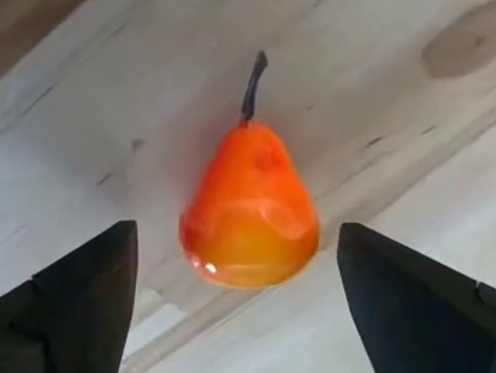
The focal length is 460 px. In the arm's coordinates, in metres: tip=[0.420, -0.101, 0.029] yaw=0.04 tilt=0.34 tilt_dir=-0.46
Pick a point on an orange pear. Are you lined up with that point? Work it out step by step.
Orange pear: pixel (247, 212)
Going straight down, the gripper lands at: (240, 251)
Error right in the picture ~ -0.002 m
Error up in the picture ~ 0.016 m
Picture right, in the arm's axes = (cos(yaw), sin(yaw)) = (cos(0.04), sin(0.04)) = (0.999, 0.040)
Picture up, in the arm's axes = (-sin(yaw), cos(yaw)) = (-0.040, 0.999)
Move = error right * picture right + error up * picture up = -0.002 * (0.999, 0.040) + 0.016 * (-0.040, 0.999) = (-0.003, 0.016) m
Target = tip + move = (0.420, -0.101) + (-0.003, 0.016) = (0.417, -0.085) m
Length of the move = sqrt((-0.003)**2 + 0.016**2) = 0.016 m
Lined up (within 0.02 m)? 0.016 < 0.02, so yes
